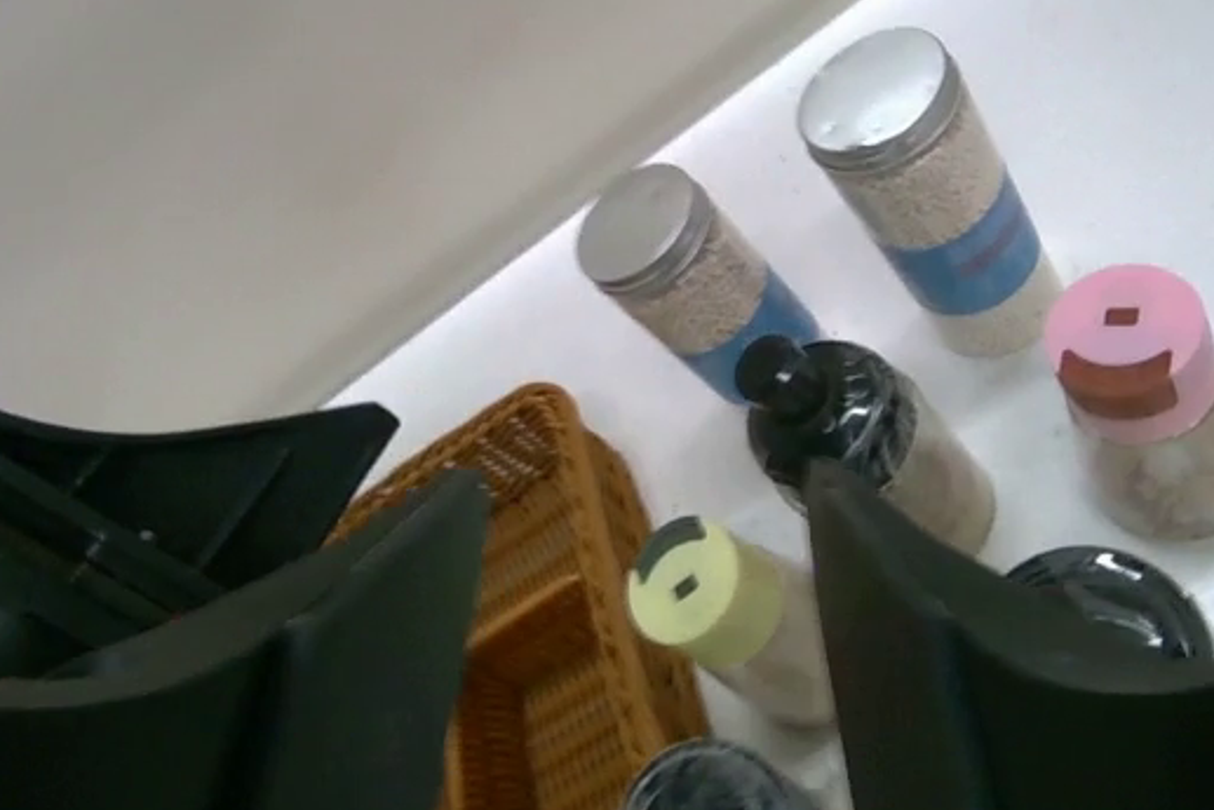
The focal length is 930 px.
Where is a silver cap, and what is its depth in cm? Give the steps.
Location: (886, 97)
Edge pixels: (803, 139), (954, 64)
Span in the image = √((954 - 803)² + (139 - 64)²) = 169 px
Actual span ≈ 5.7 cm
Distance = focal length × actual span / span in the image = 930 × 5.7 / 169 = 31.4 cm
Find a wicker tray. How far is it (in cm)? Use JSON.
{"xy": [567, 707], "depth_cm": 45.1}
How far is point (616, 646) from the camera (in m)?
0.38
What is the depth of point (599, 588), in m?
0.40
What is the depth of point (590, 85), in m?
0.63
